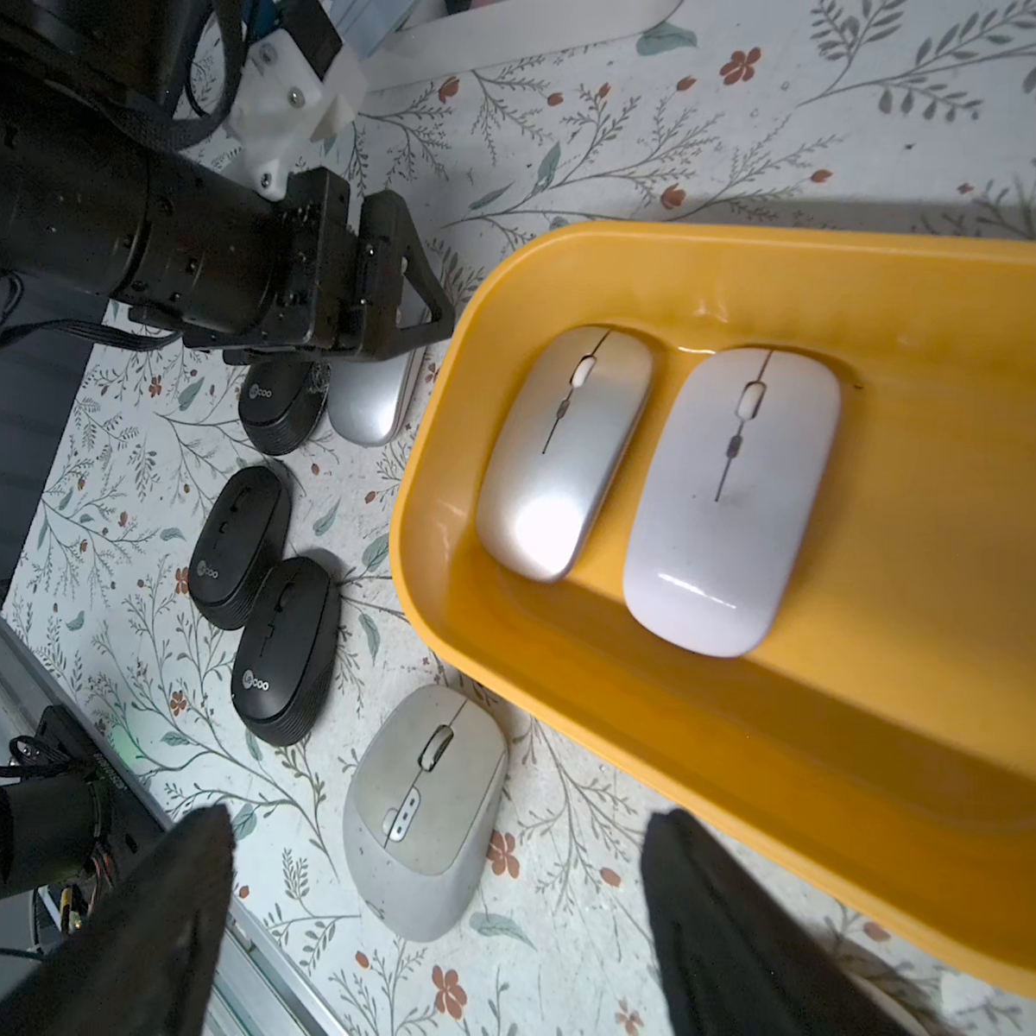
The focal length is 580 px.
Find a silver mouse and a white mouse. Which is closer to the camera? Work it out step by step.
Silver mouse: at (563, 449), depth ≈ 25.0 cm
White mouse: at (727, 493), depth ≈ 21.3 cm
Compare the depths: 21.3 < 25.0
Answer: white mouse
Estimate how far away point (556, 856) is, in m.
0.251
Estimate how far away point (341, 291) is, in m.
0.235
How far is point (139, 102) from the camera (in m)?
0.172
